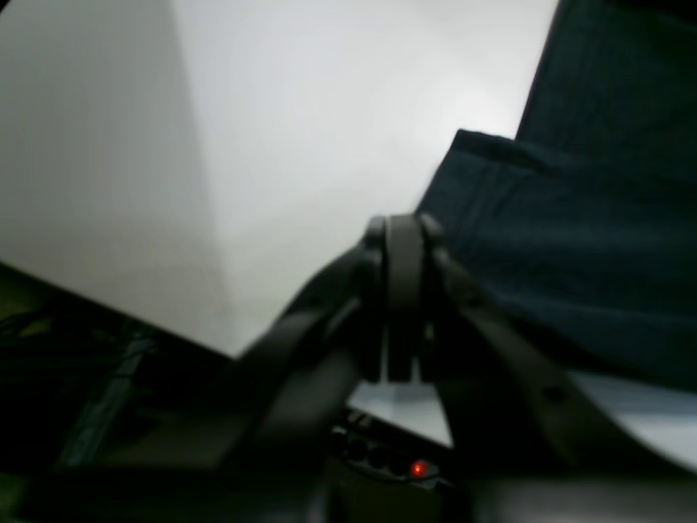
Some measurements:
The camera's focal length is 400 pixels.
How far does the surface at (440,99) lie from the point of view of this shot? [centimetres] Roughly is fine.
18 cm or so.
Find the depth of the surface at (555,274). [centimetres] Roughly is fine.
Its depth is about 15 cm.
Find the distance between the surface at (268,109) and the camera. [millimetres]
Maybe 185 mm.
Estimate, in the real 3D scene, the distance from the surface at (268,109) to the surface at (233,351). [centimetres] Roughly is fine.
The distance is about 11 cm.
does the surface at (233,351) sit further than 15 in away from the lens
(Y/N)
N.
